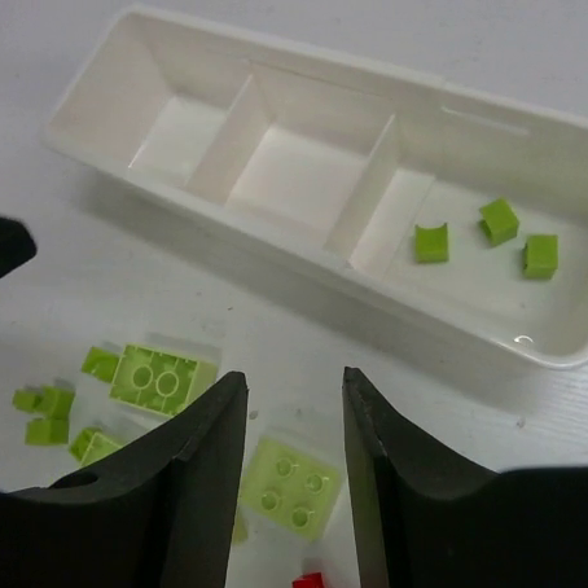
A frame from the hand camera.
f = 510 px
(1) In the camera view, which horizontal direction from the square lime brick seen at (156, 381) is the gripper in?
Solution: Right
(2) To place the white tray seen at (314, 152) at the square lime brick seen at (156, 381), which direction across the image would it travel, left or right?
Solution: Left
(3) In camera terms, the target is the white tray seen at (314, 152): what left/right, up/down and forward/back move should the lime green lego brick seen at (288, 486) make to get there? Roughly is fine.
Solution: Right by 1 cm / up by 17 cm / forward by 6 cm
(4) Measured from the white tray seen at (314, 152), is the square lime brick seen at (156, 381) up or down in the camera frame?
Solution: Down
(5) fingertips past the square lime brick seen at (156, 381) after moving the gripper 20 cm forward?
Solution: Yep
